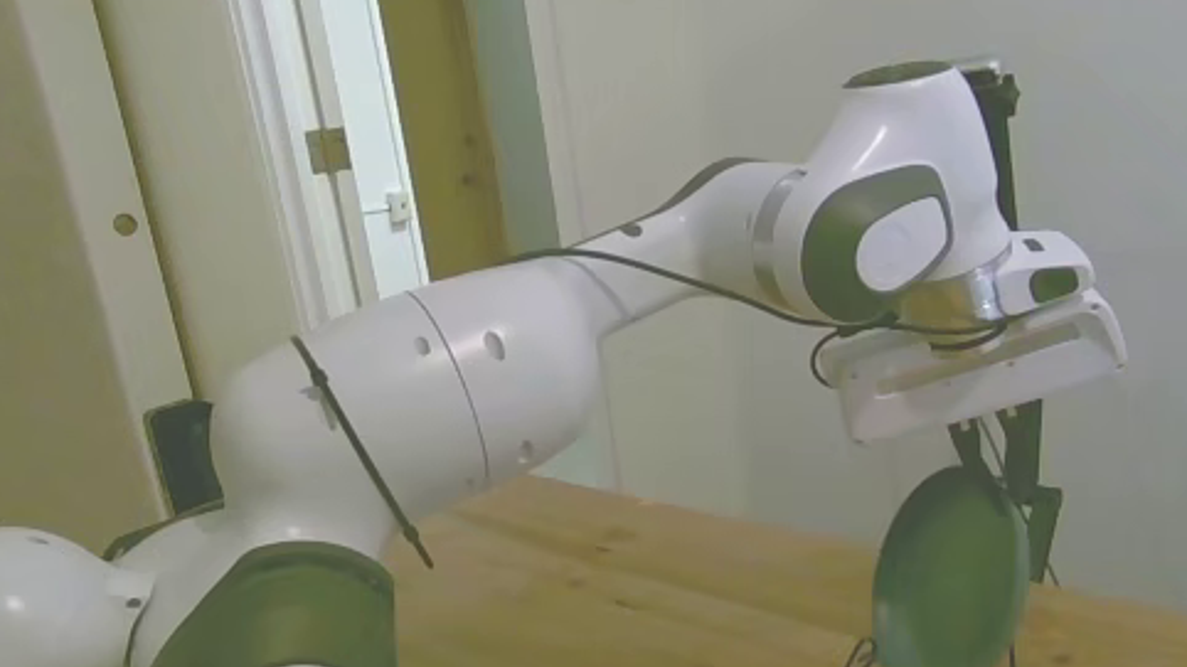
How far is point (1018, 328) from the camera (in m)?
0.652
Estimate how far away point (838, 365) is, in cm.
68.2
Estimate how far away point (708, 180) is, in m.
0.651
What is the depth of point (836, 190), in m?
0.552
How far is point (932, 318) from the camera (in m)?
0.634
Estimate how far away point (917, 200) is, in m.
0.555
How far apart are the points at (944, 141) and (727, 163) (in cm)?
14.8
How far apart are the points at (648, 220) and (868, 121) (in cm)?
15.1
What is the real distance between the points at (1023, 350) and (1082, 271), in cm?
7.0
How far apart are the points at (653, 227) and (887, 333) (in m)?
0.184
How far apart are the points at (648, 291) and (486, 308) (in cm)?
18.3
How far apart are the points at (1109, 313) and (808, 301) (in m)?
0.225
